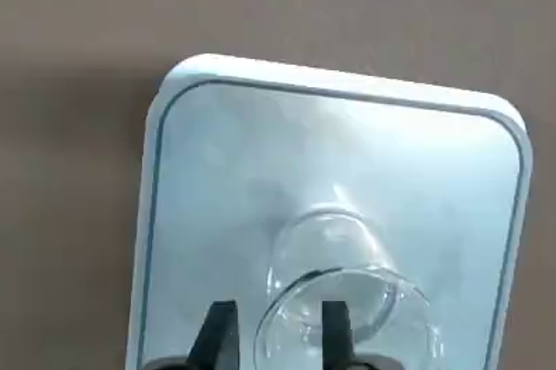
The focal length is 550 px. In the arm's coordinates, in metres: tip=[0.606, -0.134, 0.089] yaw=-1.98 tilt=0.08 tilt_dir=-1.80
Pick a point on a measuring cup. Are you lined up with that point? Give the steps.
Measuring cup: at (294, 346)
Going straight down, the gripper lands at: (280, 268)
Offset right in the image ≈ 0.005 m
Offset up in the image ≈ -0.027 m
Image right, in the arm's axes = (cos(yaw), sin(yaw)) = (cos(-1.98), sin(-1.98)) = (-0.398, -0.917)
Image up, in the arm's axes = (-sin(yaw), cos(yaw)) = (0.917, -0.398)
Move = offset right × image right + offset up × image up = 0.005 × (-0.398, -0.917) + (-0.027) × (0.917, -0.398) = (-0.027, 0.006) m
Goal = tip + move = (0.606, -0.134) + (-0.027, 0.006) = (0.579, -0.128) m
Length of the move = √((-0.027)² + 0.006²) = 0.028 m
Lined up (within 0.02 m)? 0.028 ≥ 0.02, so no
